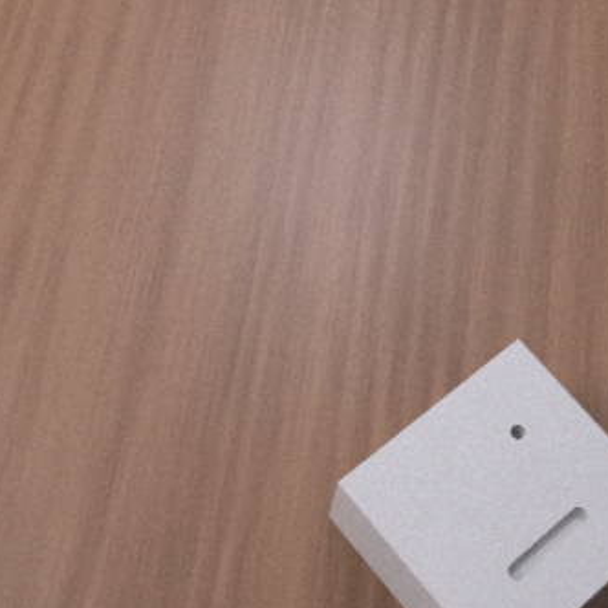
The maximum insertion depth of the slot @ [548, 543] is 0.3 centimeters.
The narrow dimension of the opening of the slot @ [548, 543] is 0.6 centimeters.
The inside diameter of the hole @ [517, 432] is 0.5 centimeters.
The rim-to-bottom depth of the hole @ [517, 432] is 0.5 centimeters.
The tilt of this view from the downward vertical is 24 degrees.
